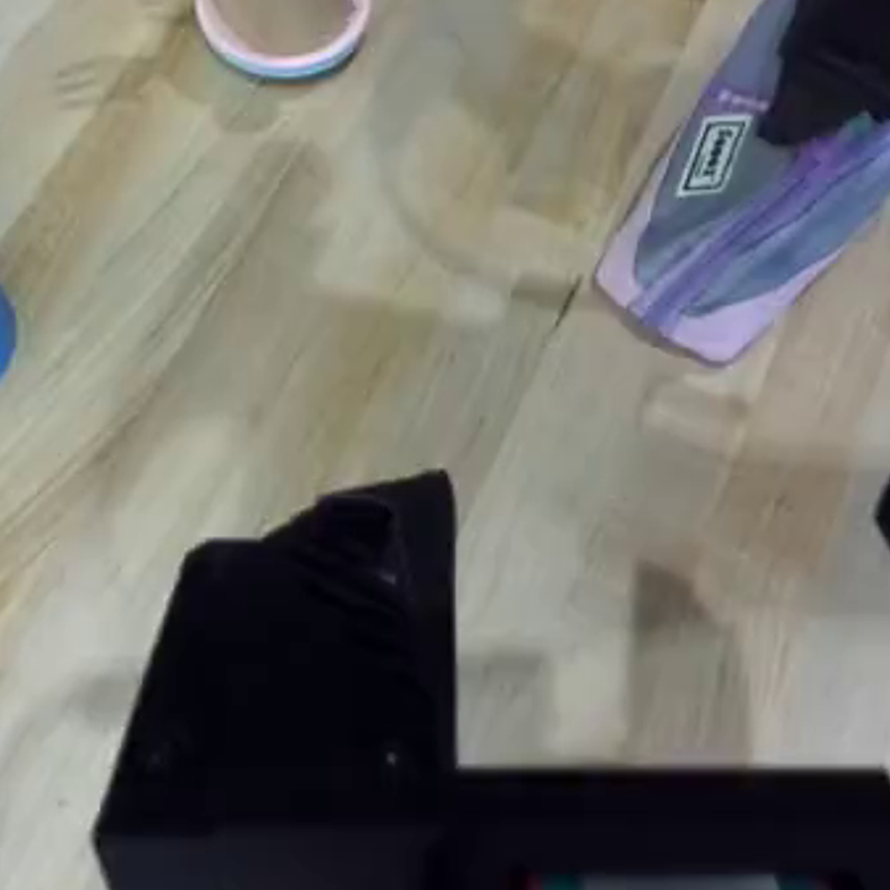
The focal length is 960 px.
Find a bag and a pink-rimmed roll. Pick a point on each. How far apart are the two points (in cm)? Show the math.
Bag: pixel (793, 183), depth ≈ 34.0 cm
Pink-rimmed roll: pixel (283, 9), depth ≈ 40.8 cm
Gap across the image ≈ 21.4 cm
Depth gap = 40.8 - 34.0 = 6.8 cm
Distance = √(gap across the image² + depth gap²) = √(21.4² + 6.8²) = 22.5 cm
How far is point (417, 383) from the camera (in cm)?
40.0
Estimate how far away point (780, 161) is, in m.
0.34
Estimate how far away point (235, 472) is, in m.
0.38
